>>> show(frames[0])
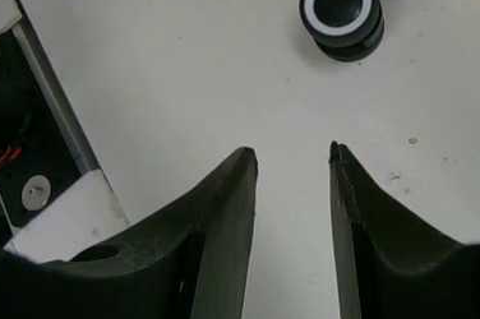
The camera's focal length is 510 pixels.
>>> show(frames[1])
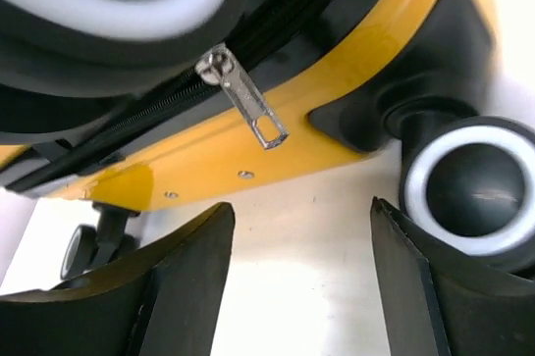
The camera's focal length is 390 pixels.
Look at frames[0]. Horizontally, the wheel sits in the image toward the right.
